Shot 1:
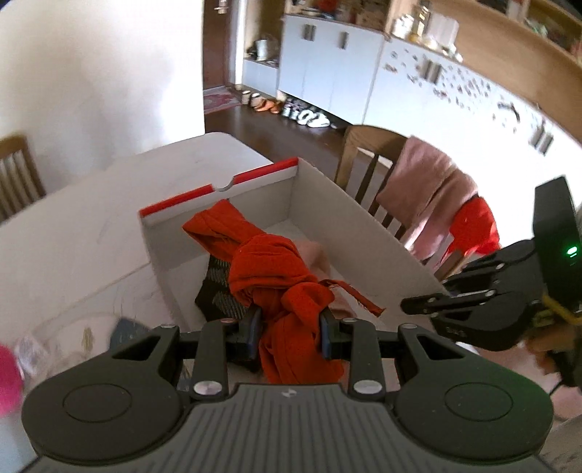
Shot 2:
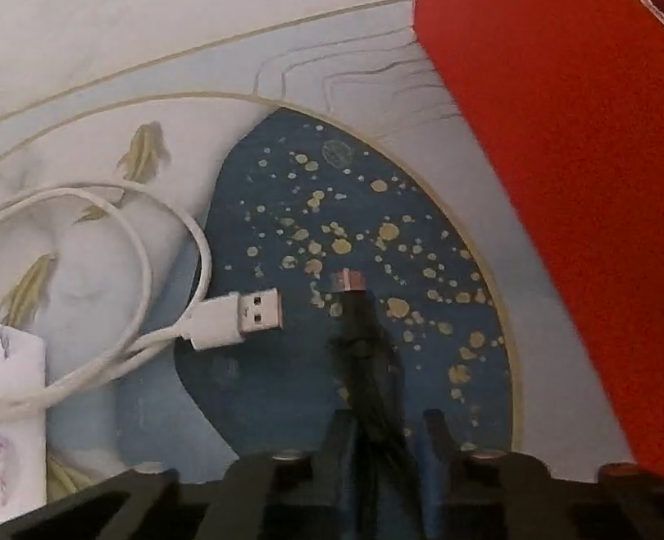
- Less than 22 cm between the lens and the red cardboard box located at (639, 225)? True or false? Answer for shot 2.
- True.
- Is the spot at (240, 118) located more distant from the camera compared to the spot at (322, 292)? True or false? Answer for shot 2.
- True.
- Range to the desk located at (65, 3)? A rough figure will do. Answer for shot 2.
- The distance between the lens and the desk located at (65, 3) is 30 cm.
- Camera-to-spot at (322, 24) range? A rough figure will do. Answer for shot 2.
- The estimated depth of the spot at (322, 24) from the camera is 27 cm.
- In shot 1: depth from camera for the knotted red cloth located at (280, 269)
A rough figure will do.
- The distance between the lens and the knotted red cloth located at (280, 269) is 14 cm.
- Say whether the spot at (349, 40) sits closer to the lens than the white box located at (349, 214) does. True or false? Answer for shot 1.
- False.
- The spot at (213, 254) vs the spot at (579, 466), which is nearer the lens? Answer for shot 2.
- The nearer to the camera, of the spot at (213, 254) and the spot at (579, 466), is the spot at (579, 466).
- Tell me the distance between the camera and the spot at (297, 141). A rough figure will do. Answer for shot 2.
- The camera's distance to the spot at (297, 141) comes out to 23 cm.
